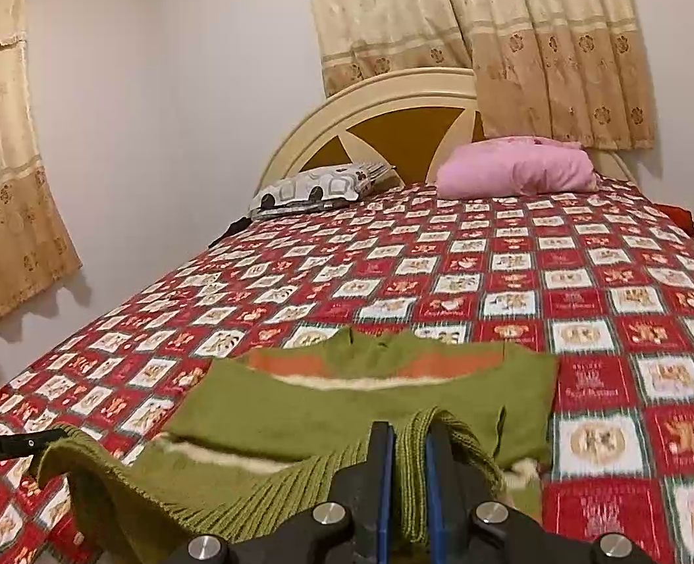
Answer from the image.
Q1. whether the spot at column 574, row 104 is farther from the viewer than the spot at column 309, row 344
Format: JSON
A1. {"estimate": true}

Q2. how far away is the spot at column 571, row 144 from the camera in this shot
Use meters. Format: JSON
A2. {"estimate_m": 1.41}

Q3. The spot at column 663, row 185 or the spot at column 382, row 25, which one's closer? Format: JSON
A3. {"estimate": "spot at column 663, row 185"}

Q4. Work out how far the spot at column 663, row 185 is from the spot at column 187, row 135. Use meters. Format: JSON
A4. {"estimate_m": 2.63}

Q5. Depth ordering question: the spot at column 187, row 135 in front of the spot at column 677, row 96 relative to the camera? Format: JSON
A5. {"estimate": false}

